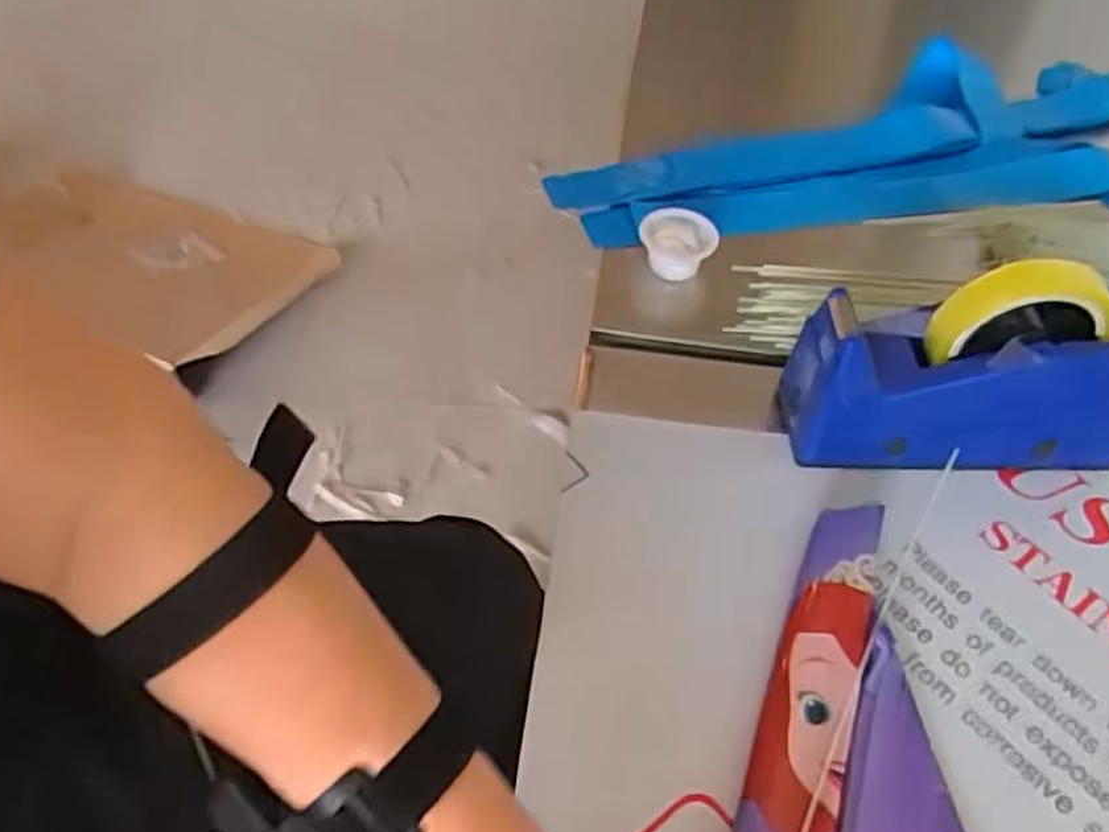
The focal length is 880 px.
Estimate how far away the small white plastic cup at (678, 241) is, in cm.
63.0
